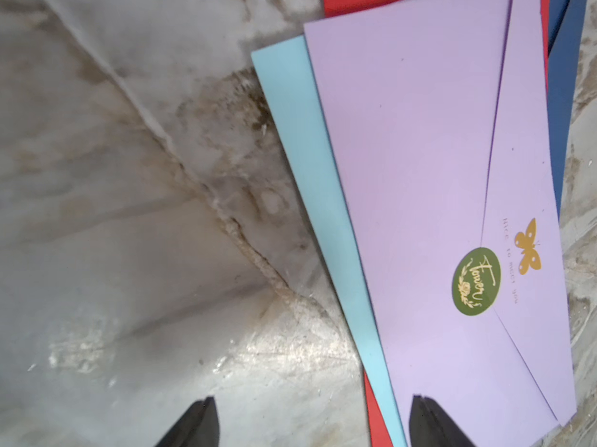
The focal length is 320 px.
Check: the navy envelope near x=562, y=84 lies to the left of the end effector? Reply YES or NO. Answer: NO
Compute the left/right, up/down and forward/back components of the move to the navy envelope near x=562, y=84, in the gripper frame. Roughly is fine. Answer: right by 12 cm, up by 8 cm, forward by 11 cm
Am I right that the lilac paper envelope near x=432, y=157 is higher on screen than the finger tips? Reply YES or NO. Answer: YES
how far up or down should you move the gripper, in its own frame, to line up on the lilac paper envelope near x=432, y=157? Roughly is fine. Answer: up by 5 cm
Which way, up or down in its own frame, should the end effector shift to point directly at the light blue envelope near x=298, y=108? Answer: up
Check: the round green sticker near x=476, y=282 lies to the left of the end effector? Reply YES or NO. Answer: NO
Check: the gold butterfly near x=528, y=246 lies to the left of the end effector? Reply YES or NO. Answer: NO
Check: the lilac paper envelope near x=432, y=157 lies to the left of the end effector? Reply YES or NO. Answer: NO
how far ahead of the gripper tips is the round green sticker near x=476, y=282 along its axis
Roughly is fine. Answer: ~7 cm
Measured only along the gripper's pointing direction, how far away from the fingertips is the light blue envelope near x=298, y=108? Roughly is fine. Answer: ~6 cm
